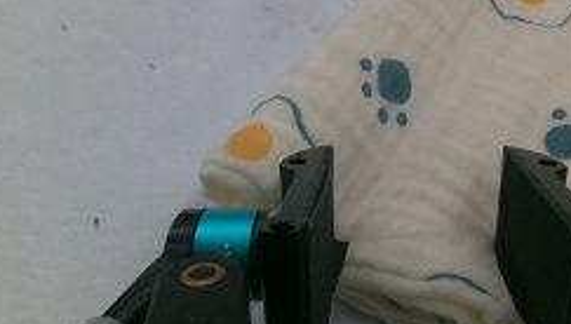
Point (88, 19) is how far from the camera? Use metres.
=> 0.162 m.
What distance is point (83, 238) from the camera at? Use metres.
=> 0.124 m.
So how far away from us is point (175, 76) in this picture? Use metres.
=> 0.147 m.
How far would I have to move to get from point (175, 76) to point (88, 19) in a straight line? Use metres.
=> 0.036 m.
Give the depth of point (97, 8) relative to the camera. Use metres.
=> 0.164 m.
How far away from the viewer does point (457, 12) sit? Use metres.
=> 0.140 m.
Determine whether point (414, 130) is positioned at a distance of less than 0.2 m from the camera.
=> Yes.
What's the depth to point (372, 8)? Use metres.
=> 0.137 m.
